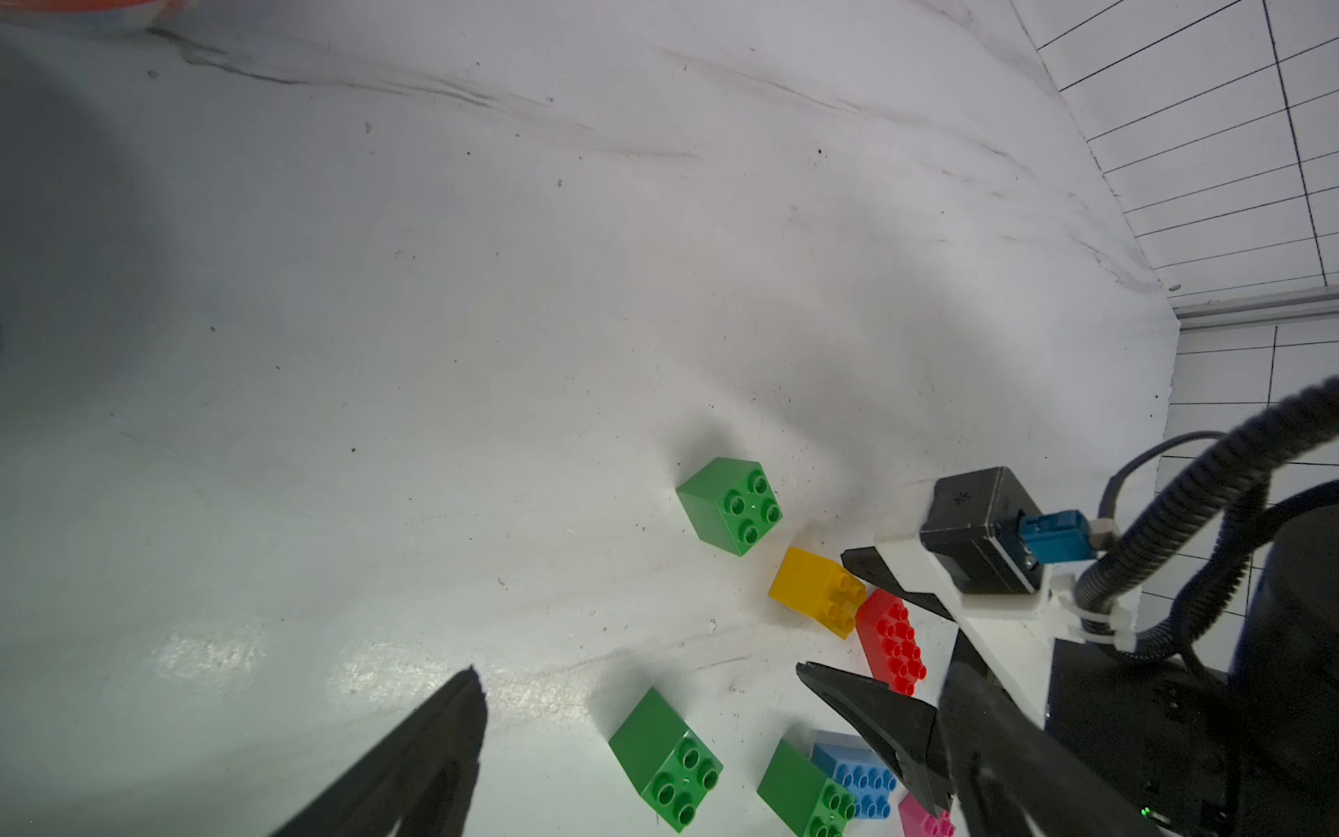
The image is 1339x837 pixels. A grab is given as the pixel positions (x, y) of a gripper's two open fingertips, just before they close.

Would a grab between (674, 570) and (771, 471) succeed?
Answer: Yes

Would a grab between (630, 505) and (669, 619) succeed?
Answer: No

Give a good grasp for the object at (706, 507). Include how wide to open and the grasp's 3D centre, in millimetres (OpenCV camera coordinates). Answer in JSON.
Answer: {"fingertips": [[723, 571], [727, 427]], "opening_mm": 73, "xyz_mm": [18, 40, 254]}

